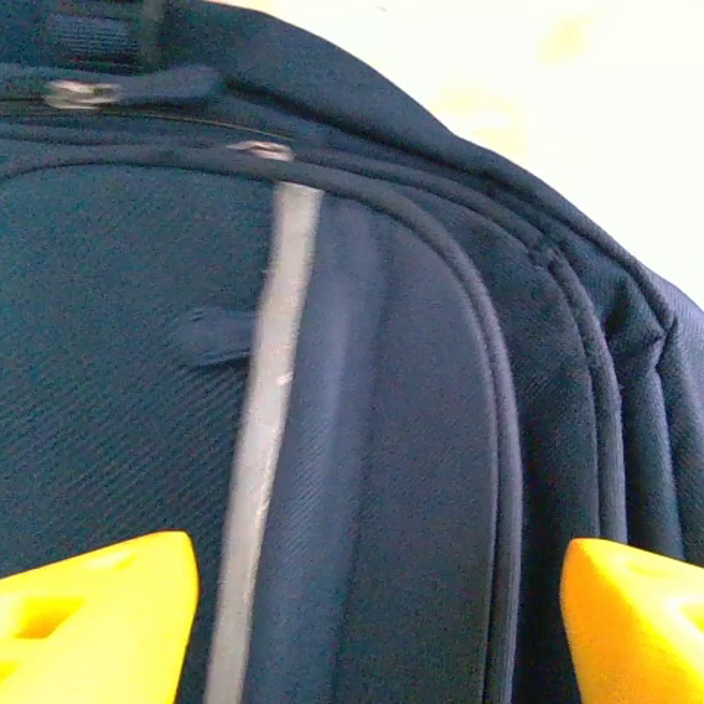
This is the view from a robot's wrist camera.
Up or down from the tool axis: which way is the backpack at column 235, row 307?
up
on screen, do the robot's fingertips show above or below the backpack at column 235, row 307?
below
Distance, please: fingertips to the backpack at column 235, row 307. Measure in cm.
6.7 cm
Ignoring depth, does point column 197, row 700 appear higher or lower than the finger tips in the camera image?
lower
